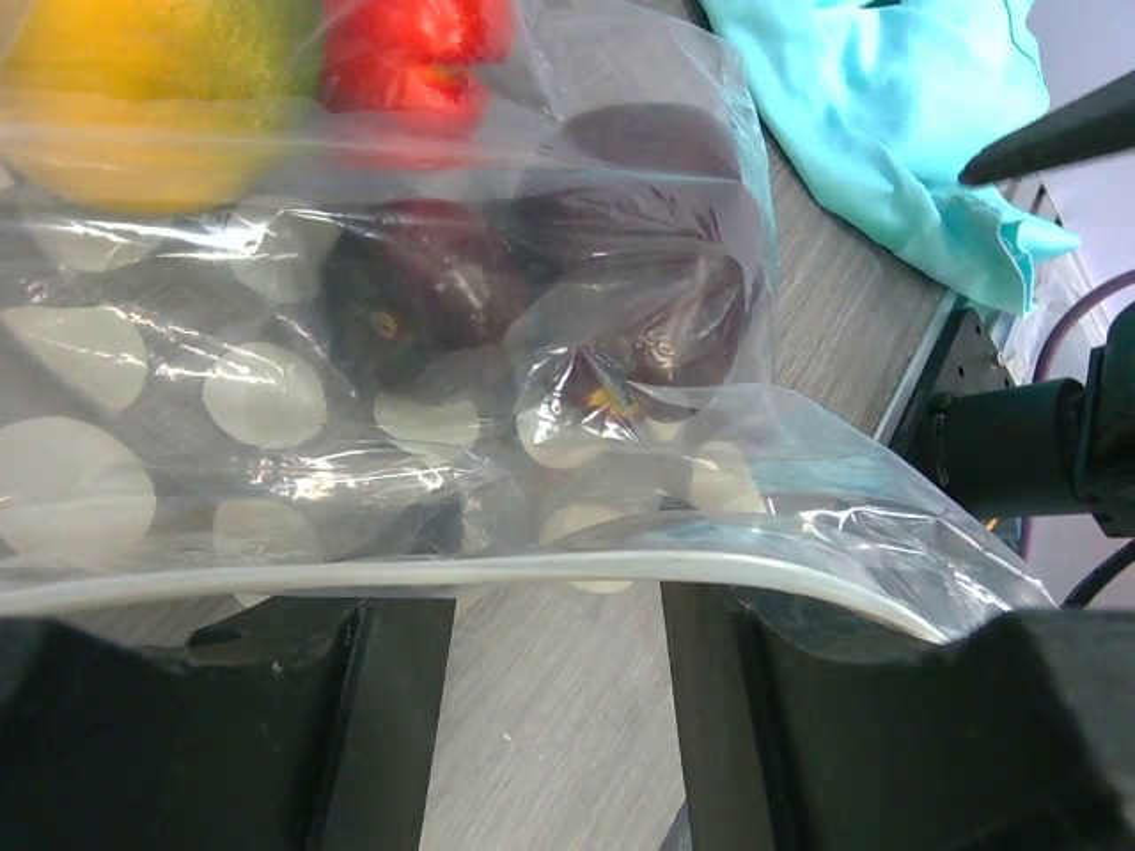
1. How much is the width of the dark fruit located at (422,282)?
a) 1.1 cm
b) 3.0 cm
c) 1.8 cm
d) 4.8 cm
d)
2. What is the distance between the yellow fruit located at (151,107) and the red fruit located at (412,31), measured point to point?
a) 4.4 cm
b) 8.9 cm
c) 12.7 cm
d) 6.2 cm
d)
